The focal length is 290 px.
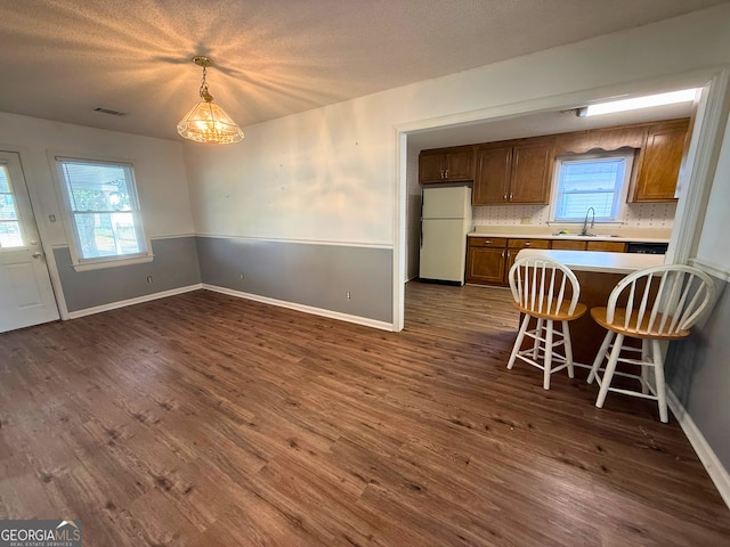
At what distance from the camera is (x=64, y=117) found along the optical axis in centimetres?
346

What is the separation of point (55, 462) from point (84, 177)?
3864 millimetres

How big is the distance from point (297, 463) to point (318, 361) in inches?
42.8

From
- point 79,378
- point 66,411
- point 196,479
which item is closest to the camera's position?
point 196,479

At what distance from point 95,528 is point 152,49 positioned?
9.32 feet

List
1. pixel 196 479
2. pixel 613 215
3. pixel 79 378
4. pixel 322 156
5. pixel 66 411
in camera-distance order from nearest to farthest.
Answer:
1. pixel 196 479
2. pixel 66 411
3. pixel 79 378
4. pixel 322 156
5. pixel 613 215

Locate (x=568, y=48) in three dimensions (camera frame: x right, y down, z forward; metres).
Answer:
(1.45, -1.61, 2.07)

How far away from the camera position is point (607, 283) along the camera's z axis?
2.37m

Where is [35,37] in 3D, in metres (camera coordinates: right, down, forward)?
(-2.09, -1.50, 1.84)

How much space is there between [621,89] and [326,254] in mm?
2957

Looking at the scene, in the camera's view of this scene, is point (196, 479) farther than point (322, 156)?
No

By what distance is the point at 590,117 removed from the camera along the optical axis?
12.0 ft

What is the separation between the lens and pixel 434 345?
2.93 m

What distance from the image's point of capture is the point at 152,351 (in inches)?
115

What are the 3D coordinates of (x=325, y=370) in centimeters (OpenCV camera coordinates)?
(-34, 85, 253)

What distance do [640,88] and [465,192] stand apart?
116 inches

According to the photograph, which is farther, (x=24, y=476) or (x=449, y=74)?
(x=449, y=74)

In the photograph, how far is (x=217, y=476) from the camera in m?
1.54

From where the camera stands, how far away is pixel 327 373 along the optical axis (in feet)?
8.17

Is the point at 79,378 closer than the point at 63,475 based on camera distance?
No

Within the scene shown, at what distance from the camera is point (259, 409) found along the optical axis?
6.74 feet

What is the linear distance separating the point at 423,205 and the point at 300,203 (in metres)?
2.42

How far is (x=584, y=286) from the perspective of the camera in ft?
8.02
